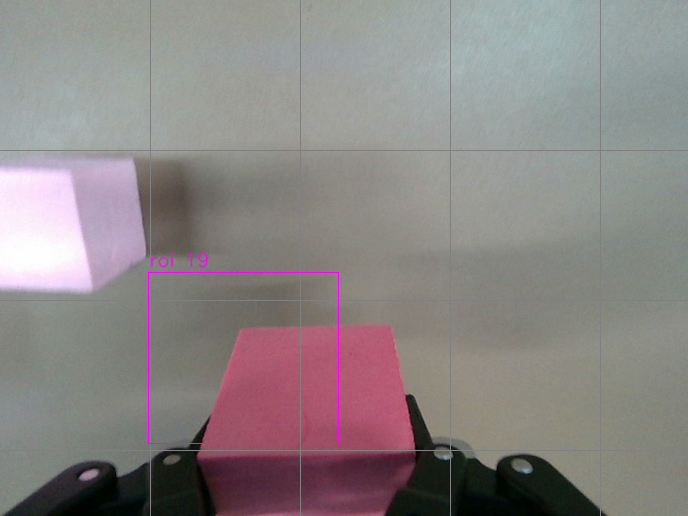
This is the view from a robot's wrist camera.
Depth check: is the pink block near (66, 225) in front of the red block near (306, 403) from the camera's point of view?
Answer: No
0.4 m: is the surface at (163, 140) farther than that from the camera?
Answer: No
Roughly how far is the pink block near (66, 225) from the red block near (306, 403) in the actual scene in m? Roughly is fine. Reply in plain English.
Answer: ~0.16 m
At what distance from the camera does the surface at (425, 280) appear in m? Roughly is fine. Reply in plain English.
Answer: It's about 0.27 m away.
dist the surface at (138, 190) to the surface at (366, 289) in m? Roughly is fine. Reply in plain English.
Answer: That's roughly 0.16 m.
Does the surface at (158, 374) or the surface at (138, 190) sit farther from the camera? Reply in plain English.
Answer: The surface at (158, 374) lies farther out.
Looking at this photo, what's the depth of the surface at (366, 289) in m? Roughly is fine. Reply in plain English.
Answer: Looks like 0.28 m.
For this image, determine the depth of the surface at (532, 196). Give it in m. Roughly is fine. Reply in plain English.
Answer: The surface at (532, 196) sits about 0.25 m away.
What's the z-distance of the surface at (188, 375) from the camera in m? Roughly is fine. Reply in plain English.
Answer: It's 0.30 m away.
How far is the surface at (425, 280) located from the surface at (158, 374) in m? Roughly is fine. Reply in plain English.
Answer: They're about 0.21 m apart.
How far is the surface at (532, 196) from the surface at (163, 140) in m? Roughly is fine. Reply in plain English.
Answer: About 0.22 m, straight-line.
